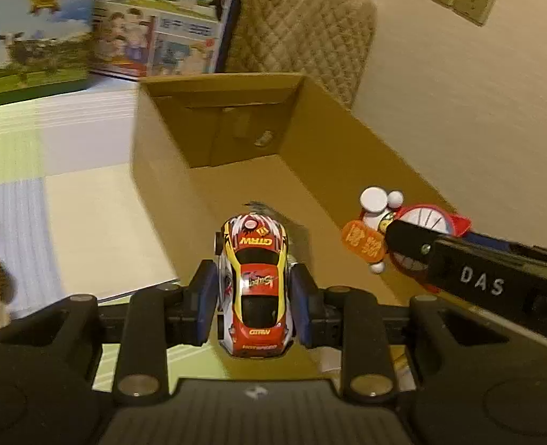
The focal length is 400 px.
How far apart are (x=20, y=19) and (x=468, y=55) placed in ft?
2.698

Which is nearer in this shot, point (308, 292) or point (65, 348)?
point (65, 348)

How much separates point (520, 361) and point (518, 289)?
75 millimetres

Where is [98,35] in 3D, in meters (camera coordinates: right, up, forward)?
(-0.272, 0.285, 0.526)

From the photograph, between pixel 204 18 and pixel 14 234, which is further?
pixel 204 18

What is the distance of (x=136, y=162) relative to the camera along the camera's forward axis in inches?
16.24

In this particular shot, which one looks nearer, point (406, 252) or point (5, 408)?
point (5, 408)

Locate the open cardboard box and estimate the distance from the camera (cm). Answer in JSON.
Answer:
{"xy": [170, 155], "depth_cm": 31.0}

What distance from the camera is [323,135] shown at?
0.472 m

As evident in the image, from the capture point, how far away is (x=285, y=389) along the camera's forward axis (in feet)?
0.212

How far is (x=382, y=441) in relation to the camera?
0.170ft

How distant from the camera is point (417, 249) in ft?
0.666

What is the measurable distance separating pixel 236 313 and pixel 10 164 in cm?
40.3

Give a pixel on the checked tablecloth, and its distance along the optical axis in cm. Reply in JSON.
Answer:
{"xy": [63, 167], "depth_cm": 42.3}

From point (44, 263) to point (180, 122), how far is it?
0.210 m

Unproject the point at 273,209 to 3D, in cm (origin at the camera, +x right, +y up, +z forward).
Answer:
(0.0, 1.5, 48.0)

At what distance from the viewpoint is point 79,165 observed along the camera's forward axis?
0.433 m

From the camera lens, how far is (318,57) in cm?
82.7

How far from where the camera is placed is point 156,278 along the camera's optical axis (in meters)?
0.369
